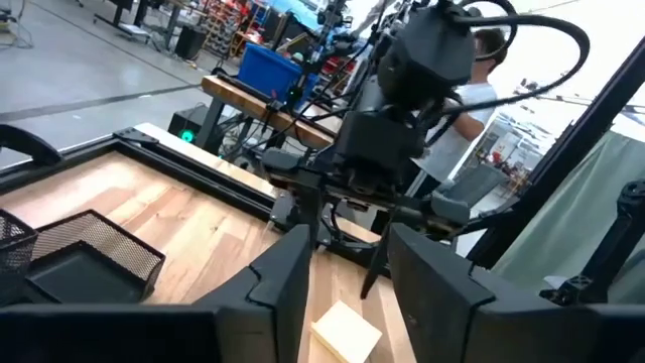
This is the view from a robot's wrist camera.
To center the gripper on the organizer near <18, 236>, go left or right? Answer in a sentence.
The lateral correction needed for the organizer near <18, 236> is to the left.

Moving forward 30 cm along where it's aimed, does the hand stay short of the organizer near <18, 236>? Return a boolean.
False

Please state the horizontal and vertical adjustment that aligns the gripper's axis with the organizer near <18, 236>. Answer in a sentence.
The sideways and vertical offset from the gripper's axis to the organizer near <18, 236> is 23.9 cm left and 6.3 cm down.

